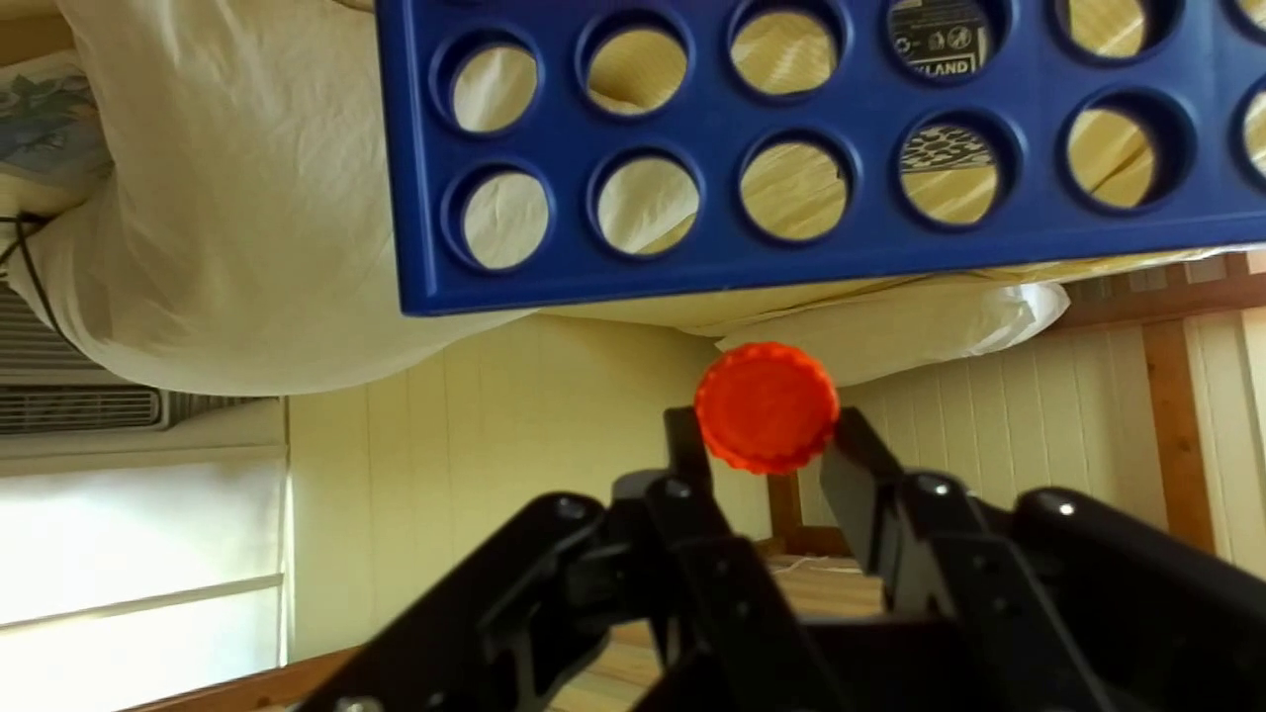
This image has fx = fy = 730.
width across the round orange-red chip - 0.031 m.
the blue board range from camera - 0.154 m.
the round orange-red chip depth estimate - 0.157 m.
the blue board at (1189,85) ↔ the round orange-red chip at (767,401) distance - 0.111 m.
